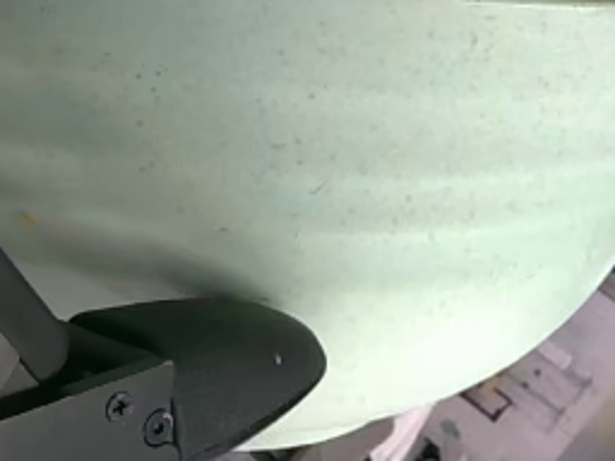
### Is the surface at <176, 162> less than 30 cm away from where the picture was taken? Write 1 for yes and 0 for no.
1

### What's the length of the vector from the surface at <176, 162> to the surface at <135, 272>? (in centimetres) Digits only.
1.7

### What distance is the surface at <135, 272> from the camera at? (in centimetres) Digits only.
11.5

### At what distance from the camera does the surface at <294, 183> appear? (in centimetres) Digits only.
10.7

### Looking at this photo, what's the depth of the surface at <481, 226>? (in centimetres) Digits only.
11.6

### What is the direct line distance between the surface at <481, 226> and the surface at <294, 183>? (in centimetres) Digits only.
2.5

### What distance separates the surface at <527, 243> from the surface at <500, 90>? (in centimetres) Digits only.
2.7

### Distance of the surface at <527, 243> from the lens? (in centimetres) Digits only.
12.1

